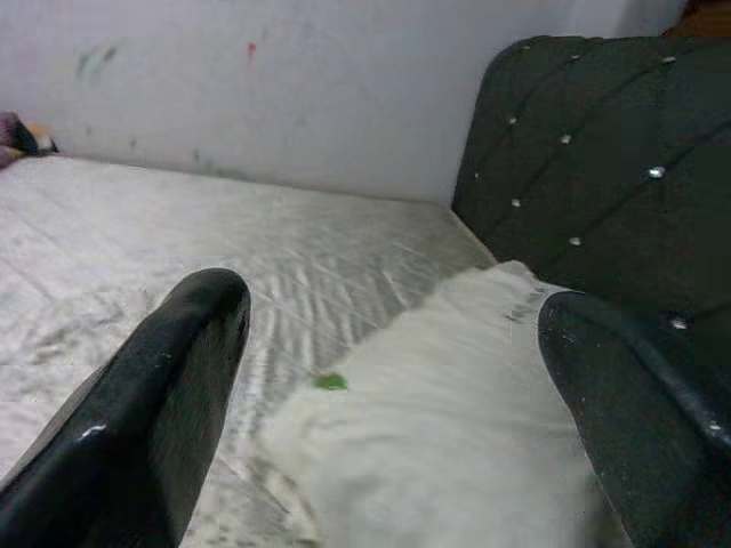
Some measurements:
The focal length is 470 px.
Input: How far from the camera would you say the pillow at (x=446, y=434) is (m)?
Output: 0.444
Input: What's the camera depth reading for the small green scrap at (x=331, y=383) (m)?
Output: 0.522
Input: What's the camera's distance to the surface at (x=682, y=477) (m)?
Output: 0.063
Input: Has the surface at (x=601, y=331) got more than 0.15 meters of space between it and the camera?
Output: No.
